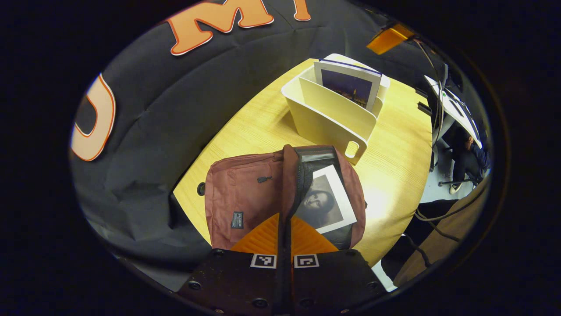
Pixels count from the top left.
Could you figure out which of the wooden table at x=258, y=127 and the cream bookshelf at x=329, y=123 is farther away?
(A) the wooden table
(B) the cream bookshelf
A
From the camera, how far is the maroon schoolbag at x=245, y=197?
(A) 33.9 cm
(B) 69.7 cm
A
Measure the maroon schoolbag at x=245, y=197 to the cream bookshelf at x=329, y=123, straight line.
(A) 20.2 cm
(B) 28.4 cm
B
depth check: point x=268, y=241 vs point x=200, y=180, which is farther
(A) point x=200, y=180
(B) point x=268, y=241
A
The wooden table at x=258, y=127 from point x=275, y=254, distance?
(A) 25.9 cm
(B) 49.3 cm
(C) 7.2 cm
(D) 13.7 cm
B
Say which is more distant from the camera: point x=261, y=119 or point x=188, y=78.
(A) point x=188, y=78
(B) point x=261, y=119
B
